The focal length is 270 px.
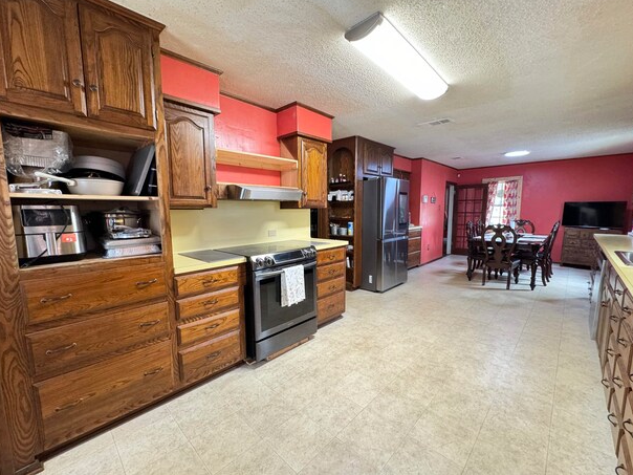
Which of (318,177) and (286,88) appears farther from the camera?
(318,177)

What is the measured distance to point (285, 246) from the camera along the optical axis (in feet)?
9.08

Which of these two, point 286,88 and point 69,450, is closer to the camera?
point 69,450

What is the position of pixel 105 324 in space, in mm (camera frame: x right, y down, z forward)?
(-1241, 512, 1587)

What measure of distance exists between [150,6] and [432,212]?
6.47 m

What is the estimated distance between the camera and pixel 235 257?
228 cm

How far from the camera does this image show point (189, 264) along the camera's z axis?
2.05 meters

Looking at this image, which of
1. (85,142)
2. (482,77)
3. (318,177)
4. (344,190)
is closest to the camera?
(85,142)

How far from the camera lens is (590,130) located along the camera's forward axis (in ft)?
13.3

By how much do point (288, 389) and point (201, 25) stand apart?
2.56 meters

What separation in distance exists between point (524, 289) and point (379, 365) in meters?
3.56

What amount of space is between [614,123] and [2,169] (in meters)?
6.08

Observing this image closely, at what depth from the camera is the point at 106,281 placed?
158 centimetres

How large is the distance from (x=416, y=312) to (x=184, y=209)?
9.74ft

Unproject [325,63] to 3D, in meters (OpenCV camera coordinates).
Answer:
(0.07, -1.38, 2.20)

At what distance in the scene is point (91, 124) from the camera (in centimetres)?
155

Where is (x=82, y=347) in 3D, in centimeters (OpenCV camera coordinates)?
(-132, 62, 152)

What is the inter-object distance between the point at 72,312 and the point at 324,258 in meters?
2.11

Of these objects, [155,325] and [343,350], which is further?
[343,350]

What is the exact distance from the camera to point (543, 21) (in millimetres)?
1723

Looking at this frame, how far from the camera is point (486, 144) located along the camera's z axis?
4.93 meters

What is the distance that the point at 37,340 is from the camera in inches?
54.5

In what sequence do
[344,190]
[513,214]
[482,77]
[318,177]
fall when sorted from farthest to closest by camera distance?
[513,214]
[344,190]
[318,177]
[482,77]
